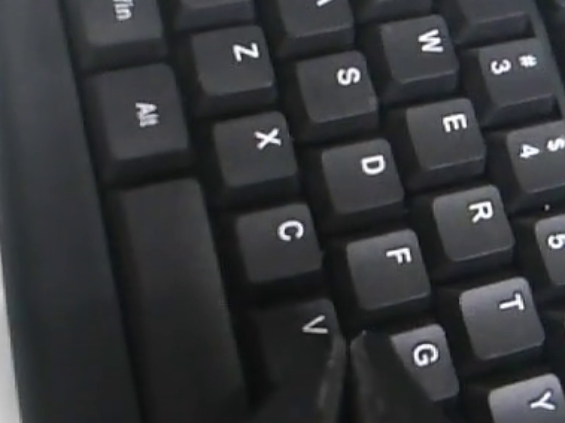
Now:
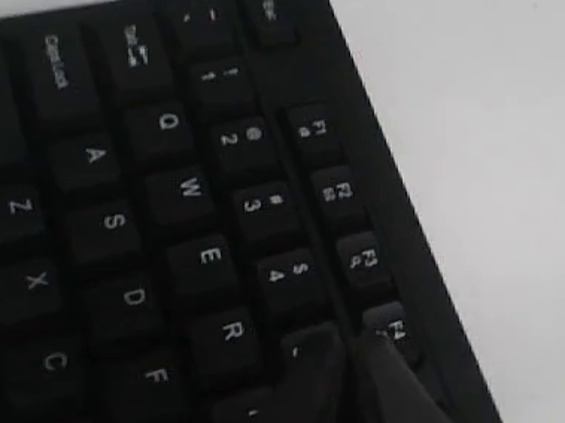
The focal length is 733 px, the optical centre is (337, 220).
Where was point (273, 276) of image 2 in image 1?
[525, 151]
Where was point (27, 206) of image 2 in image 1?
[254, 52]
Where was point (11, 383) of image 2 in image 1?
[246, 250]
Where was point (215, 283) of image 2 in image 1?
[461, 155]
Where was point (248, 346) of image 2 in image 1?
[498, 230]
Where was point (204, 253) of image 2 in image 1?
[448, 120]
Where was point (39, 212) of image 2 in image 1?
[267, 60]
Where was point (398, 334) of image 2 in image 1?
out of view
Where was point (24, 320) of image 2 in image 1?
[256, 182]
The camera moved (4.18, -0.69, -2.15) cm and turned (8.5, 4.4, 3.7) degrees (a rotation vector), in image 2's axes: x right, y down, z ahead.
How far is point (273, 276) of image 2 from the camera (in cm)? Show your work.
Same point in image 1: (525, 151)
Lens distortion: small
Without the rotation = (525, 151) rotated by (-8.5, -4.4, -3.7) degrees = (464, 250)
Disparity in x = 464 - 273 = 191 px
Pixels from centre = 464 - 337 = 127 px
Depth = (focal length * move right - pixels from centre * move ahead) / disparity = (733 * 4.18 - 127 * (-2.15)) / 191 = (3063.94 - (-273.05)) / 191 = 3336.99 / 191 = 17.5 cm
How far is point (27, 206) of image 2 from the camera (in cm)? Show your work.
Same point in image 1: (254, 52)
Lens distortion: small
Without the rotation = (254, 52) rotated by (-8.5, -4.4, -3.7) degrees = (192, 170)
Disparity in x = 192 - 27 = 165 px
Pixels from centre = 192 - 337 = -145 px
Depth = (focal length * move right - pixels from centre * move ahead) / disparity = (733 * 4.18 - (-145) * (-2.15)) / 165 = (3063.94 - 311.75) / 165 = 2752.19 / 165 = 16.7 cm
